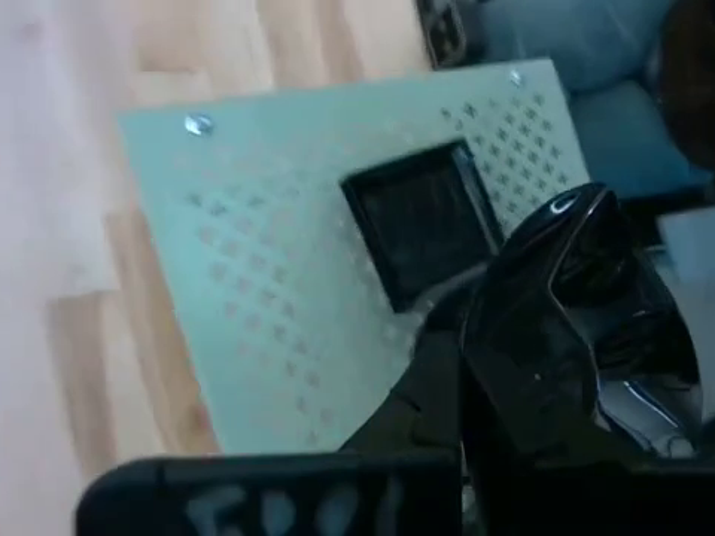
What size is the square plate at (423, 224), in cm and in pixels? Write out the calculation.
Physical size ≈ 5.7 cm
Edge pixels: (401, 158), (451, 276)
Size in the image = √((451 - 401)² + (276 - 158)²) = 128 px
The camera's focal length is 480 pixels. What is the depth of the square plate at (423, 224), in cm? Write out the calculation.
Depth = focal length · physical size / size in the image = 480 · 5.7 / 128 = 21.4 cm
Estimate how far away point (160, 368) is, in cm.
31.5
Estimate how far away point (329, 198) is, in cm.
21.8
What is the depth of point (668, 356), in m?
0.137
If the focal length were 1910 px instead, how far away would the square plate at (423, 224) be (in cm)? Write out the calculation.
Depth = focal length · physical size / size in the image = 1910 · 5.7 / 128 = 85.1 cm
